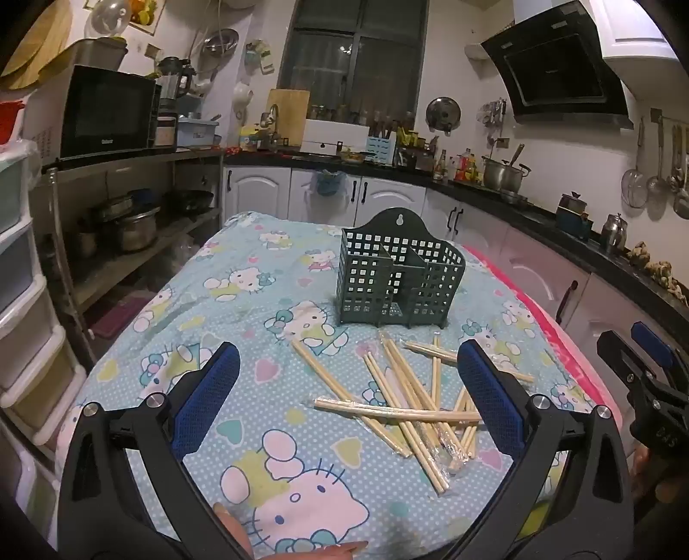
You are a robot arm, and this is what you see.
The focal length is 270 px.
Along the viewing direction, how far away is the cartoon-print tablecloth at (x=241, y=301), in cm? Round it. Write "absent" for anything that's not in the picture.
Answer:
38 centimetres
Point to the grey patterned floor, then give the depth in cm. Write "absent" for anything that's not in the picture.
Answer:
absent
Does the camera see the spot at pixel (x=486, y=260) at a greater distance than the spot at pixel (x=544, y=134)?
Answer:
no
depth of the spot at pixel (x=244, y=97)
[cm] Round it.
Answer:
147 centimetres
